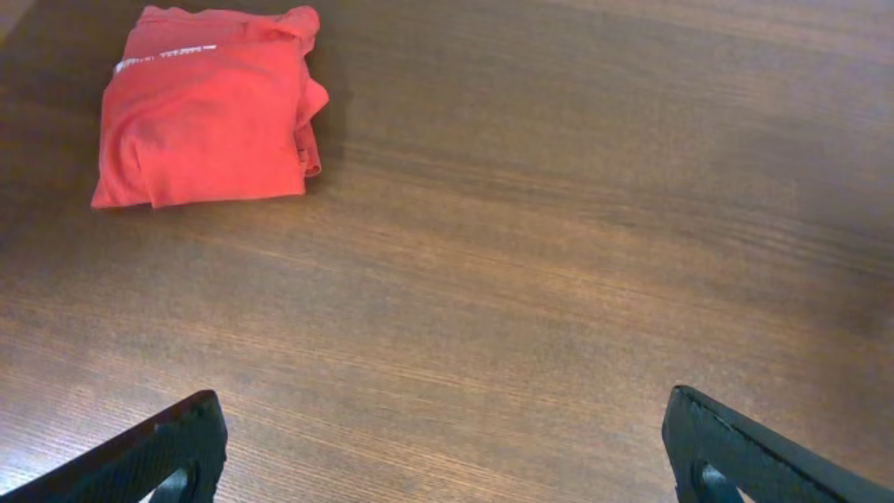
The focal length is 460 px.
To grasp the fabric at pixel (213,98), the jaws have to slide left.
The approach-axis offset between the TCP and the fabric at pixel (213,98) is 32.3 centimetres.
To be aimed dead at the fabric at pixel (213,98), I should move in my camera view up.
